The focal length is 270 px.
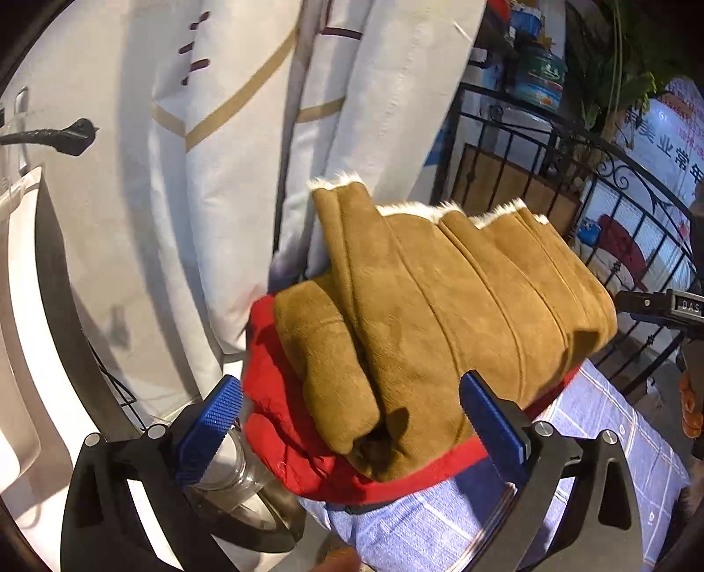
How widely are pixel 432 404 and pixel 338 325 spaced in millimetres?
82

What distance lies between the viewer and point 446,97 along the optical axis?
27.8 cm

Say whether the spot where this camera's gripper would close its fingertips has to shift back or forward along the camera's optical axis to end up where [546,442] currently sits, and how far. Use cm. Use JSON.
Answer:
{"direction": "back", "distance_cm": 7.7}

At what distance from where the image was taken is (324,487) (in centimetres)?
18.6

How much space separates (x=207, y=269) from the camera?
258mm

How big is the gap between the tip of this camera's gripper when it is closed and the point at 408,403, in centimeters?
4.9

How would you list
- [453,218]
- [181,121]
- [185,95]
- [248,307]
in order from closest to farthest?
[185,95]
[181,121]
[453,218]
[248,307]

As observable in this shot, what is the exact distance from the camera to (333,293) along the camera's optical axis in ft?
0.69

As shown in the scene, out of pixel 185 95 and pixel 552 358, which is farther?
pixel 552 358

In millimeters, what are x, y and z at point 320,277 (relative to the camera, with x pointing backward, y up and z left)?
(-231, 16, 27)

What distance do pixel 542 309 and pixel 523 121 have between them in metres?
1.15

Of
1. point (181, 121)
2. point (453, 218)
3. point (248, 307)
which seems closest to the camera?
point (181, 121)

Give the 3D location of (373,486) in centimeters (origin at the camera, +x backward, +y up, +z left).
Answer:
(-18.6, -16.0, -1.8)

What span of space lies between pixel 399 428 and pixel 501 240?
240mm

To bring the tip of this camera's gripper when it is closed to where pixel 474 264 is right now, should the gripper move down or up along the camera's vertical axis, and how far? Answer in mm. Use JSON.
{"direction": "up", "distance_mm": 64}

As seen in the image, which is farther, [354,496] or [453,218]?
[453,218]

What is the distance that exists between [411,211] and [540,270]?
0.518ft

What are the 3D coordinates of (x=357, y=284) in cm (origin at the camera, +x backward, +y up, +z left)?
(-18.4, 0.8, -0.4)

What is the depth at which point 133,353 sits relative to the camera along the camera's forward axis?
47.6 centimetres

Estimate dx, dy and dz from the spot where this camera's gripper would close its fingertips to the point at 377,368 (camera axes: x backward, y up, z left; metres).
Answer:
(-0.029, -0.009, -0.016)

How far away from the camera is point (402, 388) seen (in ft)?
0.50

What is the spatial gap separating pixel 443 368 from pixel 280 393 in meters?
0.14

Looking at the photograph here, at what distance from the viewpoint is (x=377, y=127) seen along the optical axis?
0.732 ft

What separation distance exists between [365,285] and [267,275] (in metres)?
0.20

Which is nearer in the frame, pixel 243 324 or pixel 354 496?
pixel 354 496

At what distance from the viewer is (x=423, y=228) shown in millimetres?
256

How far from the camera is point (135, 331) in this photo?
1.506 feet
